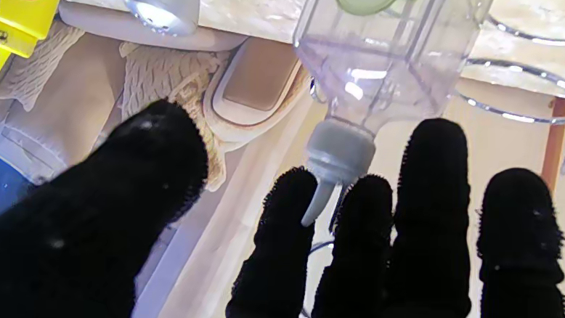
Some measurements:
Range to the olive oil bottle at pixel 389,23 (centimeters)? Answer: 11 centimeters
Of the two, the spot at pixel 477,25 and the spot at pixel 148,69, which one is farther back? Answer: the spot at pixel 148,69
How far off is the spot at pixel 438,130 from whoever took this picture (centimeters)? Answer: 11 centimeters
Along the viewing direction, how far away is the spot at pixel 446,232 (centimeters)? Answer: 11 centimeters
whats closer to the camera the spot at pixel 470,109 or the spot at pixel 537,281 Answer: the spot at pixel 537,281
